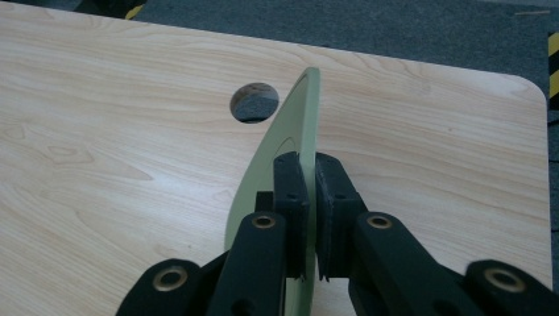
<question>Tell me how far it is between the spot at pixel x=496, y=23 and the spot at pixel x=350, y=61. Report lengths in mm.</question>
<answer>Roughly 1091 mm.</answer>
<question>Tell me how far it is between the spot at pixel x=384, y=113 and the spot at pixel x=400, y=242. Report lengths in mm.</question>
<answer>Roughly 214 mm.</answer>
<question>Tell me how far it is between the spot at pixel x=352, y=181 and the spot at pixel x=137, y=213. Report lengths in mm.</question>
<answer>Roughly 187 mm.</answer>
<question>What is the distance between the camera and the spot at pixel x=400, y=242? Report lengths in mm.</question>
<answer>Roughly 64 mm.</answer>
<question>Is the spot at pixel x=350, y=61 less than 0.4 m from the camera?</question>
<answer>Yes.</answer>
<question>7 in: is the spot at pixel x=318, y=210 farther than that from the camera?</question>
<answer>No.</answer>
